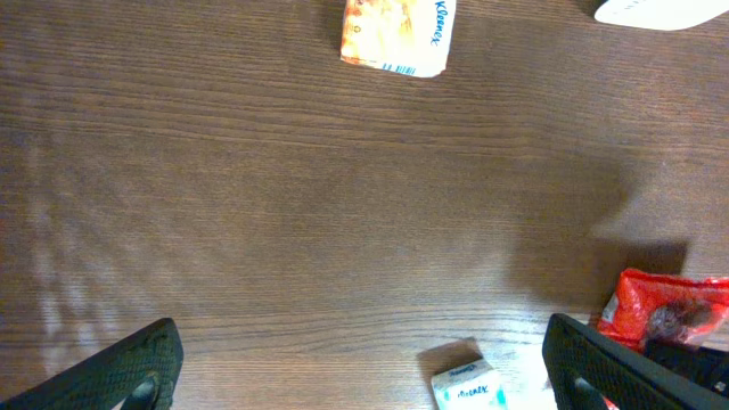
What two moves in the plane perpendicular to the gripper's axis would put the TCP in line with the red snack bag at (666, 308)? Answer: right: 24.6 cm and down: 13.4 cm
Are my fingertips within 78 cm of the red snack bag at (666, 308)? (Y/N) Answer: Y
